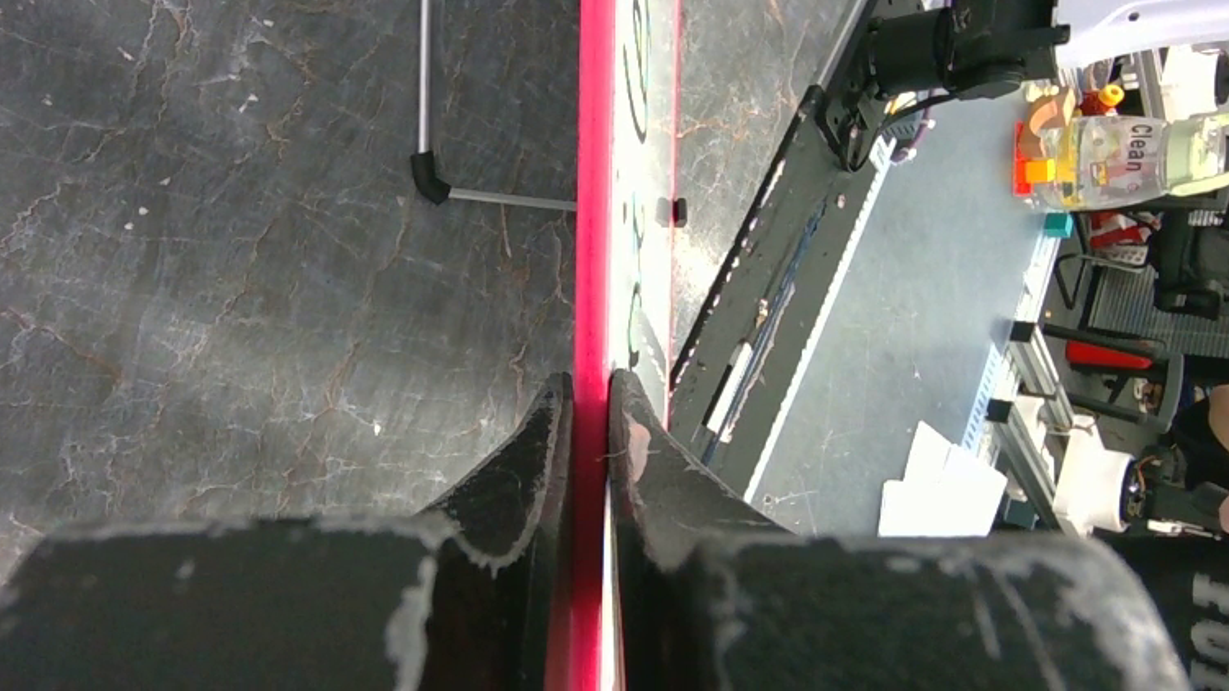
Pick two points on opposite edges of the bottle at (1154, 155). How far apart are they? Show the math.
Actual span ≈ 9.2 cm
Opposite edges: (1153, 119), (1156, 197)
Apparent span = sqrt((1156 - 1153)^2 + (197 - 119)^2) = 78 px
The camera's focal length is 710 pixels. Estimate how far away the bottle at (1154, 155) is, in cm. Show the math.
Depth = focal length * actual span / apparent span = 710 * 9.2 / 78 = 83.7 cm
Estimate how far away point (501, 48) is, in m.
0.358
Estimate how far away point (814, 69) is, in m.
0.551
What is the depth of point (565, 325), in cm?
39.8
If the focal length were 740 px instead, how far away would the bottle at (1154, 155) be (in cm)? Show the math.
Depth = focal length * actual span / apparent span = 740 * 9.2 / 78 = 87.3 cm
